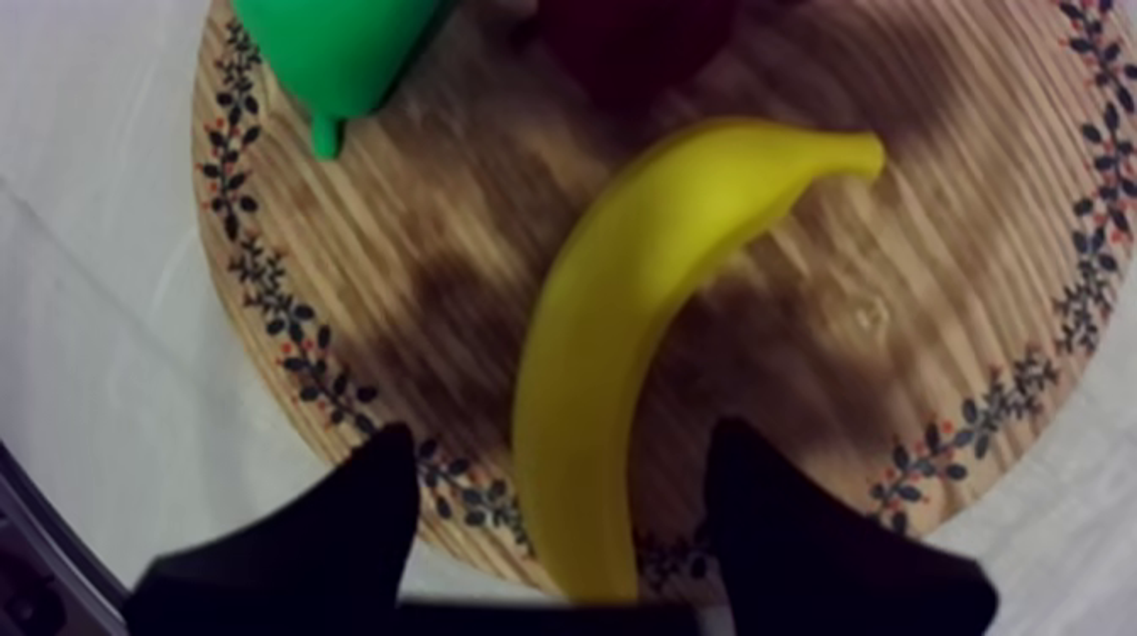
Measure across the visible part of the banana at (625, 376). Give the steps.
Real size ≈ 12.3 cm
Edges: (532, 540), (771, 123)
Apparent size = √((771 - 532)² + (540 - 123)²) = 481 px
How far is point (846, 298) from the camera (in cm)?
17.3
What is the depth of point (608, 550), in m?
0.165
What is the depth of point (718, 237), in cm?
15.1
